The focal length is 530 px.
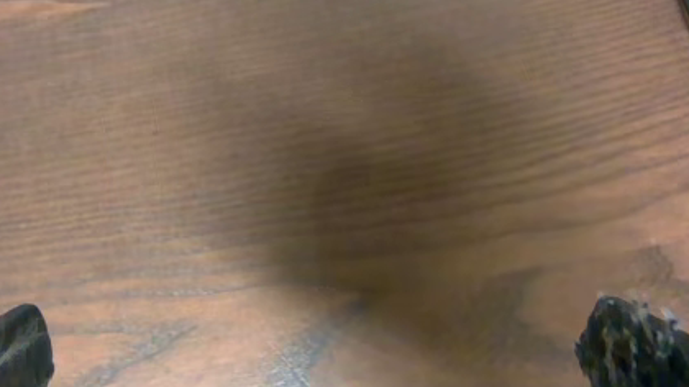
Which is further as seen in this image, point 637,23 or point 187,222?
point 637,23

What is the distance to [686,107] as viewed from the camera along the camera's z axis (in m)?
0.274

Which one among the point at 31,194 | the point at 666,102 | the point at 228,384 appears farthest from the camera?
the point at 666,102

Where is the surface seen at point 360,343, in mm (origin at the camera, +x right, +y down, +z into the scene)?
(6, 65, 238)

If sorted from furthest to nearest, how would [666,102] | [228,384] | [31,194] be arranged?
1. [666,102]
2. [31,194]
3. [228,384]

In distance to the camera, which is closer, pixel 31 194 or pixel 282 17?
pixel 31 194

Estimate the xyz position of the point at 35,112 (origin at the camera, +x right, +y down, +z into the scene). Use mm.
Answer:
(-162, -42, 265)

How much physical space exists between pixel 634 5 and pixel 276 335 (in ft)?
0.828

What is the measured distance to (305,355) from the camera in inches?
9.29

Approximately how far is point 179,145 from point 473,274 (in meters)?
0.154

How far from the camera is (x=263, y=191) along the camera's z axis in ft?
0.841

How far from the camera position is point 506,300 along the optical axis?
24.5cm

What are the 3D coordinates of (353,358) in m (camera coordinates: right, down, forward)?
(0.003, 0.071, 0.236)

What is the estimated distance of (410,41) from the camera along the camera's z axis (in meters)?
0.281

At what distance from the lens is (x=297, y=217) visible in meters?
0.253

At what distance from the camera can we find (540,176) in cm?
26.2

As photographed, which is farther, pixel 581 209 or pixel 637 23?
pixel 637 23

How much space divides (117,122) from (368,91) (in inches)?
5.12

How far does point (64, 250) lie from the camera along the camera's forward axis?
0.245 meters

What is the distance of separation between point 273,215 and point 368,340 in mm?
71

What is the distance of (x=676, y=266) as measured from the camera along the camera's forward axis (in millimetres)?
251

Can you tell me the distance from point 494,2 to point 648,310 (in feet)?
0.554

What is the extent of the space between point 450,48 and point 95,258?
0.677 feet
